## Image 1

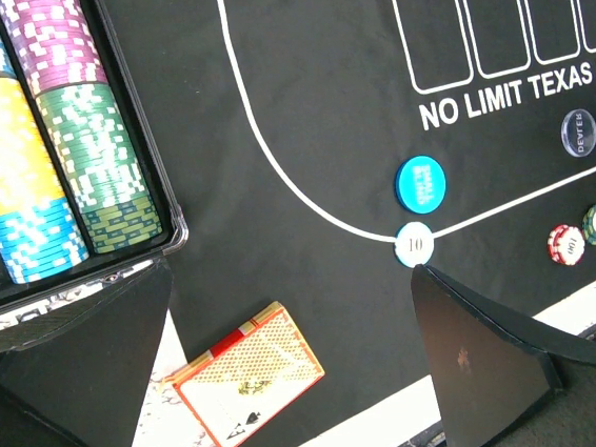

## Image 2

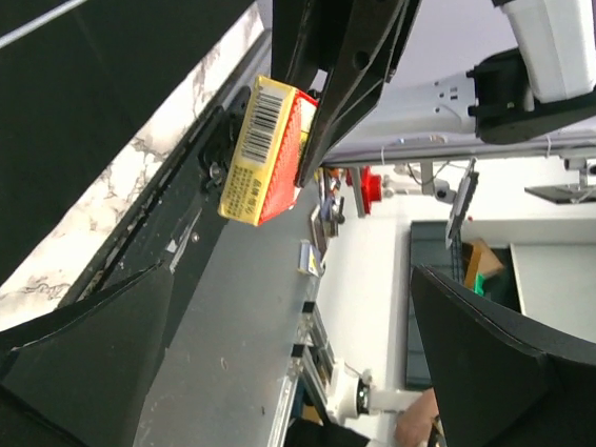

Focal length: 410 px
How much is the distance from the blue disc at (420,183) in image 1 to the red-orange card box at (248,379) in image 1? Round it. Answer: 21 centimetres.
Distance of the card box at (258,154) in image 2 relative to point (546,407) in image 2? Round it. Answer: 15 centimetres.
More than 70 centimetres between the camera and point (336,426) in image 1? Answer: No.
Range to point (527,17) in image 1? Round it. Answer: 40 centimetres.
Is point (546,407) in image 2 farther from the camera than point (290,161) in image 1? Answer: No.
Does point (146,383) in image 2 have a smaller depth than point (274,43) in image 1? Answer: Yes.
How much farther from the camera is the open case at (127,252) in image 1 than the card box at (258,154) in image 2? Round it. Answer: 6 centimetres.
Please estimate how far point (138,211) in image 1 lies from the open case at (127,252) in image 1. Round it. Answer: 3 centimetres.
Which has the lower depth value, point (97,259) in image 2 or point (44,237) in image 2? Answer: Point (44,237) in image 2.
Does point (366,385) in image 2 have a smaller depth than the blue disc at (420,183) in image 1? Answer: No.
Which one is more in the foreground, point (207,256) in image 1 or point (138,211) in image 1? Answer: Point (138,211) in image 1.
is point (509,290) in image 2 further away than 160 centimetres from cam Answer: Yes.
